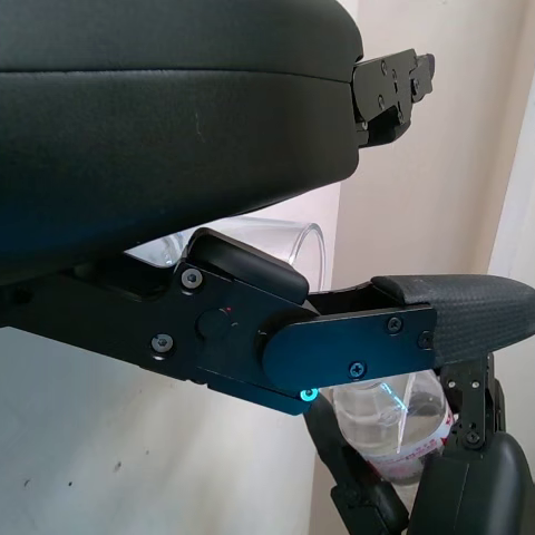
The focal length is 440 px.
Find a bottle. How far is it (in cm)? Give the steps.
Position in the image: (395, 418)
Opposite edges: (363, 456), (441, 386)
Span in the image = sqrt((441 - 363)^2 + (456 - 386)^2) = 105 px
Actual span: about 5.2 cm
Depth = focal length * actual span / span in the image = 440 * 5.2 / 105 = 21.8 cm
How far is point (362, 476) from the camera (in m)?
0.227
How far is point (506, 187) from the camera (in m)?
0.517
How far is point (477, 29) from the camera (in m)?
0.519
